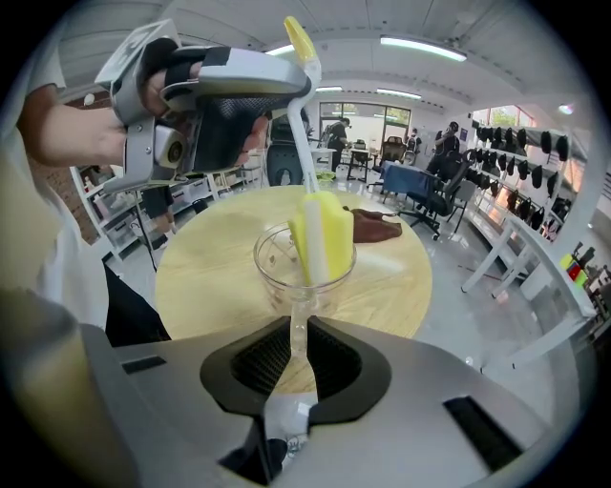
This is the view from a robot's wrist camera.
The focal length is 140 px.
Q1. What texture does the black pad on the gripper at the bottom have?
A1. Fine ridges

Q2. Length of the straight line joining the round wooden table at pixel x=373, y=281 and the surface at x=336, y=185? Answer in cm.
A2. 308.8 centimeters

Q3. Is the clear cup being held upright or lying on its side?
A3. Upright

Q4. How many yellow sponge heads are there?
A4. One

